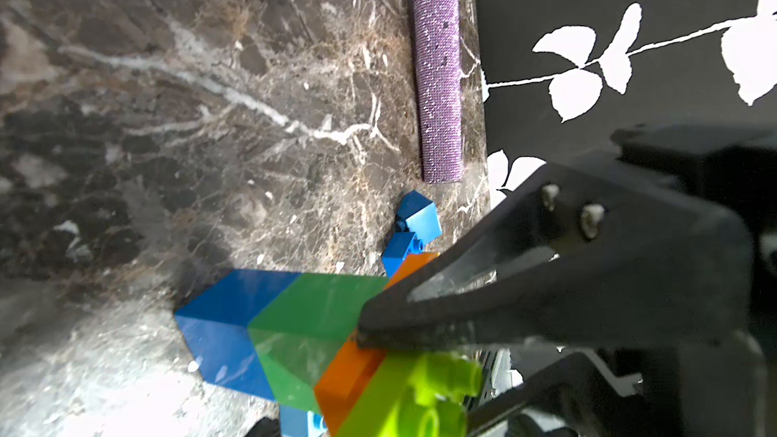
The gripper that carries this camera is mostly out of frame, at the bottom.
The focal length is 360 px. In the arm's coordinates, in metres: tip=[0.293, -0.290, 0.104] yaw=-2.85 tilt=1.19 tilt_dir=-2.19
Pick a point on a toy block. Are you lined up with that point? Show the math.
Toy block: at (310, 313)
Spot straight below the gripper: (388, 429)
Gap right in the picture ≈ 0.006 m, after correcting for the viewing angle (in raw pixels, the point is left of the landing spot)
Gap up in the picture ≈ 0.026 m
Picture right, in the arm's axes = (cos(yaw), sin(yaw)) = (cos(-2.85), sin(-2.85)) = (-0.958, -0.287)
Picture up, in the arm's axes = (-sin(yaw), cos(yaw)) = (0.287, -0.958)
Move = gap right × picture right + gap up × picture up = 0.006 × (-0.958, -0.287) + 0.026 × (0.287, -0.958) = (0.002, -0.027) m
Goal = tip + move = (0.293, -0.290) + (0.002, -0.027) = (0.295, -0.317) m
Length of the move = √(0.002² + (-0.027)²) = 0.027 m
Lined up (within 0.02 m)? 0.027 ≥ 0.02, so no
